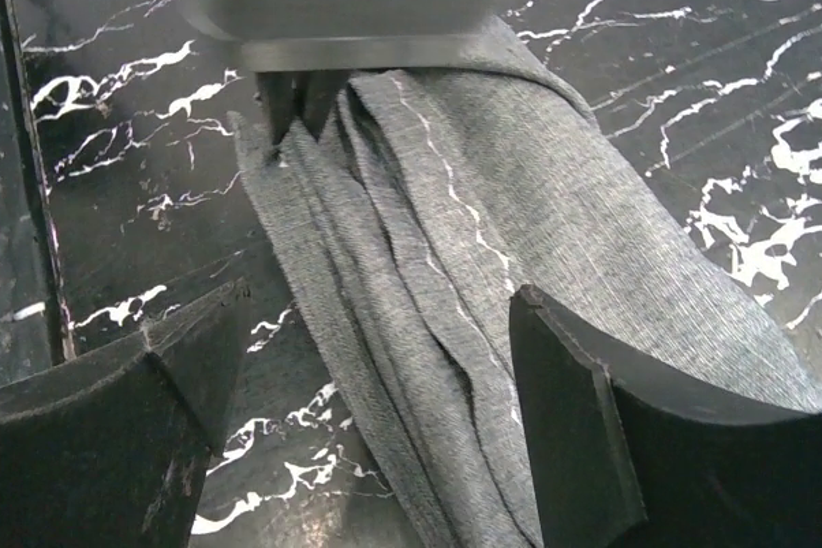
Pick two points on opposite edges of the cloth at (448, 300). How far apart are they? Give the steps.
Physical span: about 14.4 cm
Endpoints: (325, 360), (656, 200)
Span in the image = sqrt((656 - 325)^2 + (360 - 200)^2) = 368 px
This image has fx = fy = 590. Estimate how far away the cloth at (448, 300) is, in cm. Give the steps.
Distance from the camera = focal length * physical span / span in the image = 590 * 14.4 / 368 = 23.1 cm
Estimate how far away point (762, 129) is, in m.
0.260
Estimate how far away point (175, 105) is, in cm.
30.1
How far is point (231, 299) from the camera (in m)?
0.136
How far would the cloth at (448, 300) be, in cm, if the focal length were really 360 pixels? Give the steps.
Distance from the camera = focal length * physical span / span in the image = 360 * 14.4 / 368 = 14.1 cm
